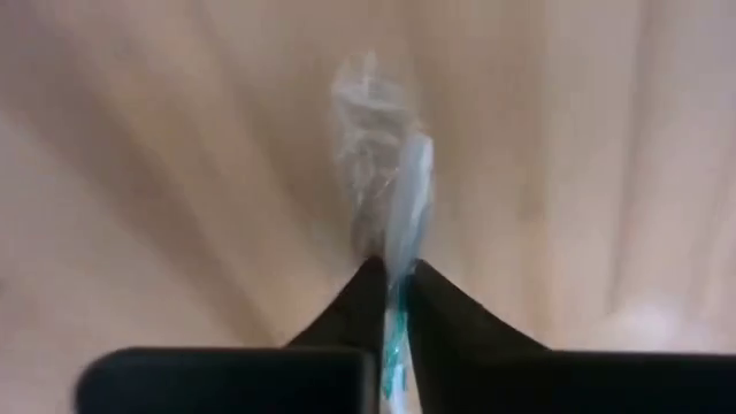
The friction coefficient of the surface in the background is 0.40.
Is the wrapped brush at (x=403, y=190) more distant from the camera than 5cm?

yes

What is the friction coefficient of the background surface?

The background surface has a friction coefficient of 0.40.

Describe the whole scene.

Two black gripper fingers at the bottom of a blurry view hold a slender white and teal item with clear, crinkly plastic around it. Behind it is a light brown surface with darker streaks that looks like wood.

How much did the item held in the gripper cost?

The photo can't show what the item cost, so I can't tell.

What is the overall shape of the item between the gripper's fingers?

Long and narrow

